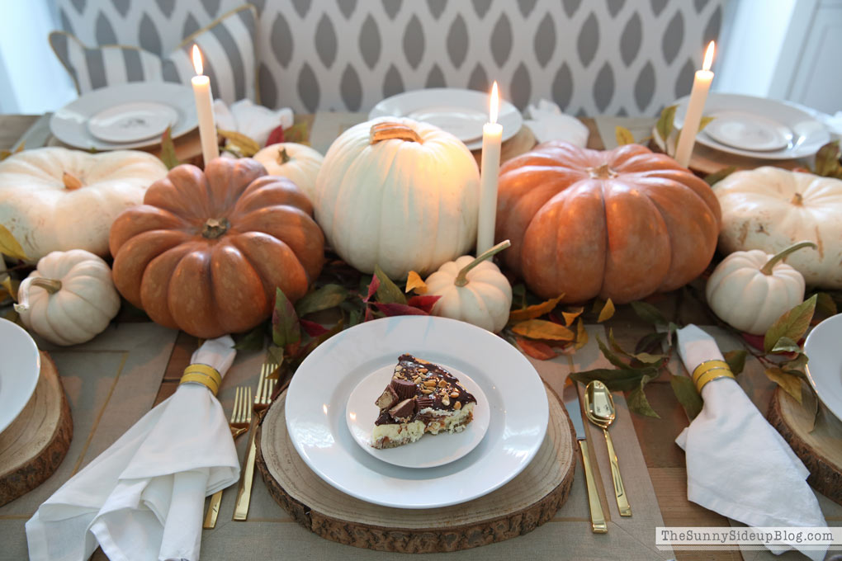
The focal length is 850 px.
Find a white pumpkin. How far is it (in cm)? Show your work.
Position in the image: (397, 196)
Opposite edges: (317, 184), (476, 208)
Apparent size = √((476 − 317)² + (208 − 184)²) = 161 px
Actual size ≈ 19.7 cm
Distance = focal length × actual size / apparent size = 850 × 19.7 / 161 = 104.0 cm
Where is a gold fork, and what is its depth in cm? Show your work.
Position in the image: (252, 447)
Opposite edges: (238, 520), (268, 361)
Apparent size = √((268 − 238)² + (520 − 361)²) = 162 px
Actual size ≈ 16.8 cm
Distance = focal length × actual size / apparent size = 850 × 16.8 / 162 = 88.1 cm
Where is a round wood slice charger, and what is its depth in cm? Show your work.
Position in the image: (423, 522)
Opposite edges: (269, 492), (565, 497)
Apparent size = √((565 − 269)² + (497 − 492)²) = 296 px
Actual size ≈ 28.3 cm
Distance = focal length × actual size / apparent size = 850 × 28.3 / 296 = 81.3 cm
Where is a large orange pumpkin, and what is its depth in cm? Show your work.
Position in the image: (603, 222)
Opposite edges: (498, 212), (718, 232)
Apparent size = √((718 − 498)² + (232 − 212)²) = 221 px
Actual size ≈ 27.3 cm
Distance = focal length × actual size / apparent size = 850 × 27.3 / 221 = 105.0 cm
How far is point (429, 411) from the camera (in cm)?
84.8
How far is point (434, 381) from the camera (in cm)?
88.0
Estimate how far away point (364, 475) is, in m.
0.817
